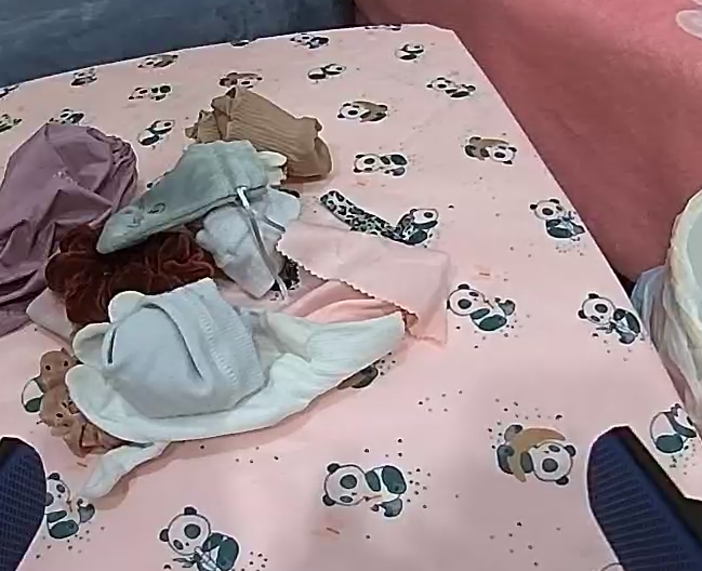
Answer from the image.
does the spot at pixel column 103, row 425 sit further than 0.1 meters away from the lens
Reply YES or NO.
YES
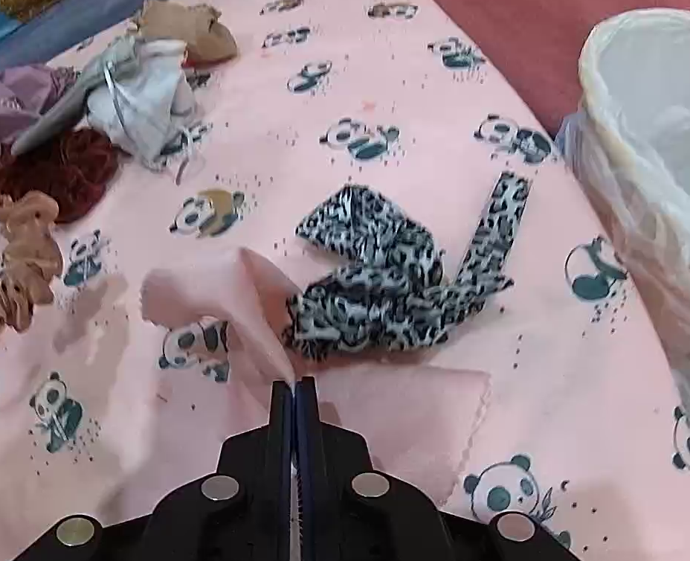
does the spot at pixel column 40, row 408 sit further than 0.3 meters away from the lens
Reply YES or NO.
NO
